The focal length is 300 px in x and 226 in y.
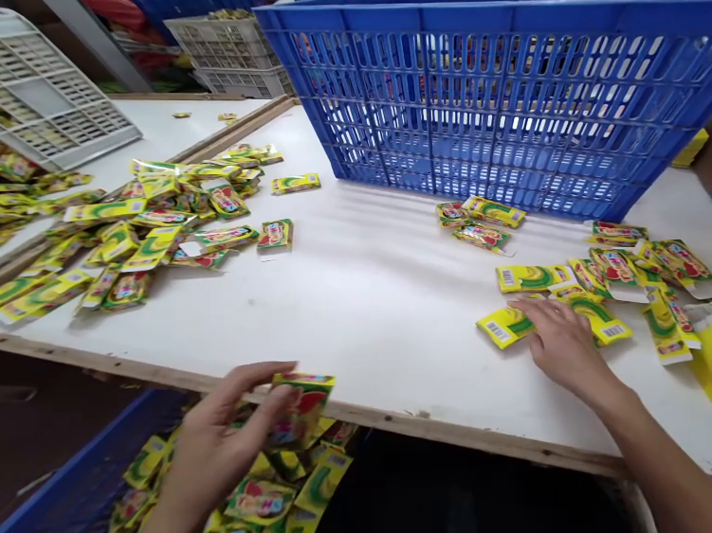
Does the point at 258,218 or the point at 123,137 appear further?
the point at 123,137

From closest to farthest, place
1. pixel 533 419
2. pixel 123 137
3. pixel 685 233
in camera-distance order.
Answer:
pixel 533 419, pixel 685 233, pixel 123 137

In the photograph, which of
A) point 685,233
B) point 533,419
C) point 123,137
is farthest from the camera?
point 123,137

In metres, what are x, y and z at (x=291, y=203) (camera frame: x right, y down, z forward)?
(-0.143, -0.193, 0.726)

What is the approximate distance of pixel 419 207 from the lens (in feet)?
2.05

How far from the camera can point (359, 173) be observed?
0.70m

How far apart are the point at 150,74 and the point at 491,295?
3.50m

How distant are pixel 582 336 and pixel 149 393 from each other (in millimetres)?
837

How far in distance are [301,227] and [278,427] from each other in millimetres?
446

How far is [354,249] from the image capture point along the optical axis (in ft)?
1.90

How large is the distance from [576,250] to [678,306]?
0.580 ft

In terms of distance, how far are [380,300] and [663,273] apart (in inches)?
17.62

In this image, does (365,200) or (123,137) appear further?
(123,137)

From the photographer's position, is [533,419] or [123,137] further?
[123,137]

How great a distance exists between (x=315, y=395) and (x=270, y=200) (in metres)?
0.59

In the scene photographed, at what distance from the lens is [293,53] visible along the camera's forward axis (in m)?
0.47

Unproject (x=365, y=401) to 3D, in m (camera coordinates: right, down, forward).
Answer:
(0.017, 0.222, 0.421)

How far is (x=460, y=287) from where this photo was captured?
46.7 cm

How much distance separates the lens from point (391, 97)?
454mm

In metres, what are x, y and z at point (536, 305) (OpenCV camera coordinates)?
(0.222, 0.066, 0.348)

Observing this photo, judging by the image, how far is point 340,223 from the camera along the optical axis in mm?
640

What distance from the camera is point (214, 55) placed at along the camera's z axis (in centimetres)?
179.5

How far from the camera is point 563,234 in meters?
0.49
